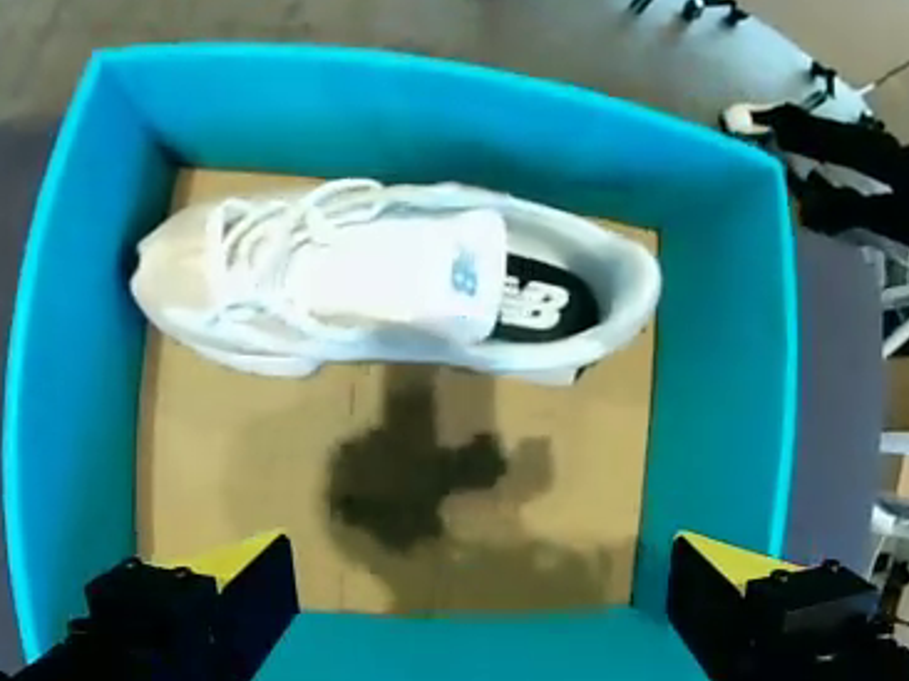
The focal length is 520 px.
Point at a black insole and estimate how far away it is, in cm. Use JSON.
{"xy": [552, 304], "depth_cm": 30.8}
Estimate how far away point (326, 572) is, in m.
0.31
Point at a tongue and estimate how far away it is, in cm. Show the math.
Position in the image: (396, 272)
Edges: (286, 275), (502, 275)
Apparent size = 502 − 286 = 216 px
True size ≈ 10.1 cm
Depth = focal length × true size ÷ apparent size = 520 × 10.1 ÷ 216 = 24.3 cm
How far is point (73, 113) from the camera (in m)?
0.17
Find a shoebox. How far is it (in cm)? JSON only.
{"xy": [480, 523], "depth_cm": 33.1}
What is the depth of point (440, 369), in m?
0.33
